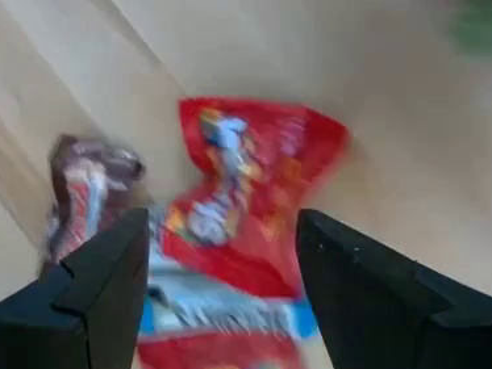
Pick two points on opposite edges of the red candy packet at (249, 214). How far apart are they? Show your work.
Physical span ≈ 7.5 cm
Endpoints: (239, 287), (267, 103)
Span in the image = sqrt((267 - 239)^2 + (287 - 103)^2) = 186 px
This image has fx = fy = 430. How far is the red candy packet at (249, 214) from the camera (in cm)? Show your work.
Depth = focal length * physical span / span in the image = 430 * 7.5 / 186 = 17.3 cm
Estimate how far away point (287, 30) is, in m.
0.175
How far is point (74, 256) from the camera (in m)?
0.077
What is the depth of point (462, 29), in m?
0.154
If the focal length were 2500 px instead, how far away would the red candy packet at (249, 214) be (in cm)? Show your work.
Depth = focal length * physical span / span in the image = 2500 * 7.5 / 186 = 100.8 cm
